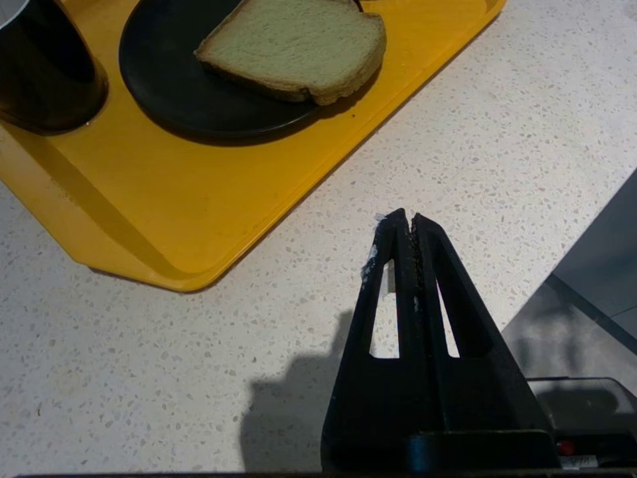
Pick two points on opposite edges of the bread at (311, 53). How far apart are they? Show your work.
Physical size ≈ 15.2 cm
Edges: (194, 53), (384, 53)
Size in the image = 384 − 194 = 190 px
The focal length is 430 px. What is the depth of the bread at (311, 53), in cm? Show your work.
Distance from the camera = focal length × physical size / size in the image = 430 × 15.2 / 190 = 34.4 cm
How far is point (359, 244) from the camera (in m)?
0.310
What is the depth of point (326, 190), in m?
0.326
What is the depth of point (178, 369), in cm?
27.8
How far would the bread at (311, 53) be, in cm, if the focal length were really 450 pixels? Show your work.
Distance from the camera = focal length × physical size / size in the image = 450 × 15.2 / 190 = 36.0 cm
